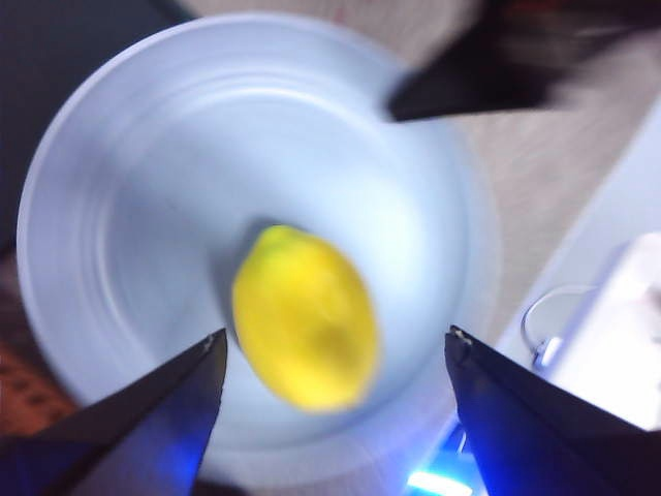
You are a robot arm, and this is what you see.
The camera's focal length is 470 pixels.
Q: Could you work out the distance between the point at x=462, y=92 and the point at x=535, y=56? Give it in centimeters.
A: 2.5 cm
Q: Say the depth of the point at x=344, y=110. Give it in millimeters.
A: 238 mm
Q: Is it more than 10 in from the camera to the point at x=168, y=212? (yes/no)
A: no
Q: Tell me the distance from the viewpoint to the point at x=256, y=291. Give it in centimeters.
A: 20.5 cm
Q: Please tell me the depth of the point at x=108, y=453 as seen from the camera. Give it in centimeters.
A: 7.4 cm
